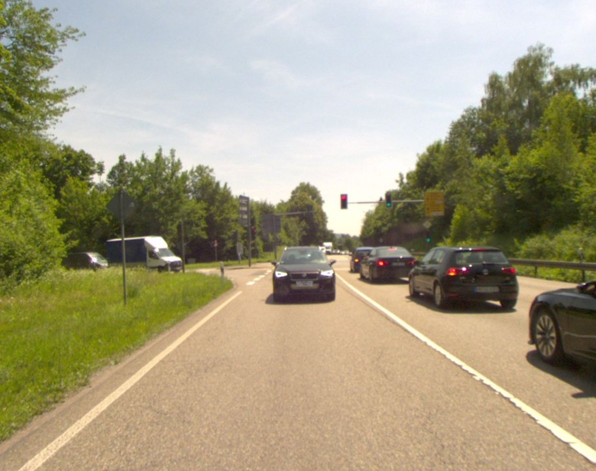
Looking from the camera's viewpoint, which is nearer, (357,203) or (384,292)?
(384,292)

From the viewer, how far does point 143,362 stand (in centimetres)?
712

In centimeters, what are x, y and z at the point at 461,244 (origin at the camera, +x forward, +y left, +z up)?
(4139, -1347, -80)

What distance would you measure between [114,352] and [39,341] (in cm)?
200

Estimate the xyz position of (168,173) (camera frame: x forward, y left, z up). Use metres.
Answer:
(68.37, 18.21, 8.42)

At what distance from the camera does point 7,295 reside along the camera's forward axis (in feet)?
40.6

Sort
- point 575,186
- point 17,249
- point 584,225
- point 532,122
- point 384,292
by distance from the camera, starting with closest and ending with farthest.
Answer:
point 17,249
point 384,292
point 584,225
point 575,186
point 532,122

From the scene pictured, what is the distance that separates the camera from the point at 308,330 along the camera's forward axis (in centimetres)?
975

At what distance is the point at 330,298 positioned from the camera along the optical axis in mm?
14498

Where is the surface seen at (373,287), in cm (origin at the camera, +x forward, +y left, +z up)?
(1954, -293, -208)

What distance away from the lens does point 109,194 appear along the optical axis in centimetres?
6834

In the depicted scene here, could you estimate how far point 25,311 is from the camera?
11.2 meters

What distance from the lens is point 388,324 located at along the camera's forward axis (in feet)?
33.5

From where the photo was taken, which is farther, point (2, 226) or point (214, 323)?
point (2, 226)

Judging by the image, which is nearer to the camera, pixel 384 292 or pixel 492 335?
pixel 492 335

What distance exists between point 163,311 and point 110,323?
2045 millimetres

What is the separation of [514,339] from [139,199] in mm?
63207

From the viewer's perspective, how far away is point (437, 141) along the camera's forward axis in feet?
220

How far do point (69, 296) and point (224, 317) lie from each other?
5.48 m

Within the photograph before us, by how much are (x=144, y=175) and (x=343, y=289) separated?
55.5 m

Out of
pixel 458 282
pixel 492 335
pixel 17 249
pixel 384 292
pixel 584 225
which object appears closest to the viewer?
pixel 492 335

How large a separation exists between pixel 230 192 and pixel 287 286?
61.5 m

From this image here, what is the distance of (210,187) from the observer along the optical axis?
74345 mm
